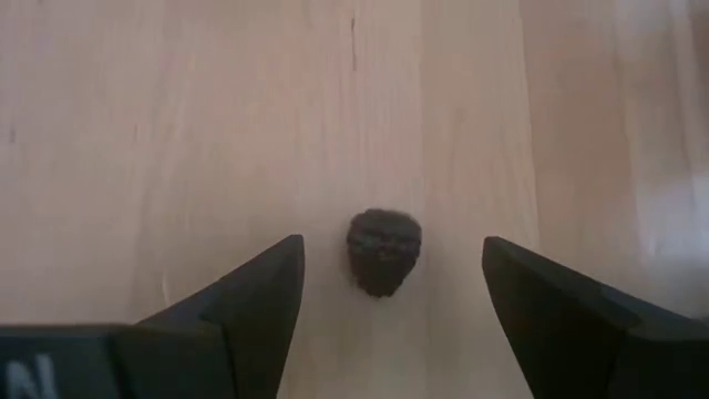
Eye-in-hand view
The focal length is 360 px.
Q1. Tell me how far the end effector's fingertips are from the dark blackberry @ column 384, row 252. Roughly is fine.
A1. 1 centimeter.

